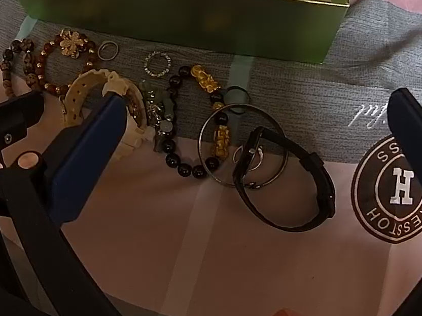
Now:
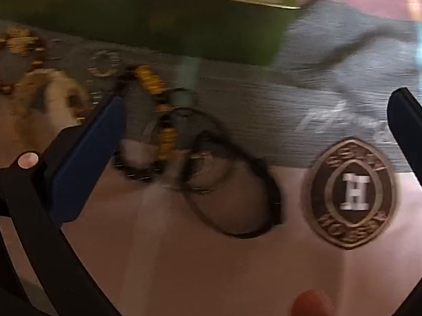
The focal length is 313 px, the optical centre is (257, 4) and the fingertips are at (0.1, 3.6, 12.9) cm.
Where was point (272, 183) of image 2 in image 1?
[323, 178]
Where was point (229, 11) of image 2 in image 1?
[279, 10]
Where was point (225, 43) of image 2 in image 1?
[277, 42]
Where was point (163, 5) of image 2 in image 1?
[214, 5]
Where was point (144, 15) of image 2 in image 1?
[196, 15]
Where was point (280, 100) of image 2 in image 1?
[332, 97]
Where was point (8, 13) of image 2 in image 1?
[58, 16]
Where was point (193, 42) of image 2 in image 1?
[246, 41]
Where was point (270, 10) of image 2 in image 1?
[321, 8]
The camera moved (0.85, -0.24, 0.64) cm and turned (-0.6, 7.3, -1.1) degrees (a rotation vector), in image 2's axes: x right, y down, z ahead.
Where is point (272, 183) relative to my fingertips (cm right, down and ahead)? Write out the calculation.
In image 1: (323, 178)
Lens distortion: noticeable, but triangulation still works here
Without the rotation = (323, 178) rotated by (0.6, -7.3, 1.1) degrees = (279, 172)
Disparity in y = 172 - 183 = -11 px
Pixels from centre = 172 - 4 = 168 px
Depth = (focal length * move down - pixels from centre * move ahead) / disparity = (313 * (-0.24) - 168 * 0.64) / (-11) = (-75.12 - 107.52) / (-11) = -182.64 / (-11) = 16.6 cm
Right of the camera: about 0.9 cm
Down from the camera: about 10.8 cm
From the fingertips = (right, down, depth) - fingertips = (0.9, 10.8, 16.6) - (0.1, 3.6, 12.9) = (0.8, 7.2, 3.7) cm
Is that point where the fingertips would close? no
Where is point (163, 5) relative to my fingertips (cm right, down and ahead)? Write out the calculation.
In image 1: (214, 5)
Lens distortion: too large to triangulate
Depth: about 18.0 cm
Right of the camera: about -5.6 cm
Down from the camera: about 0.1 cm
From the fingertips = (right, down, depth) - fingertips = (-5.6, 0.1, 18.0) - (0.1, 3.6, 12.9) = (-5.7, -3.5, 5.1) cm
Is that point where the fingertips would close? no
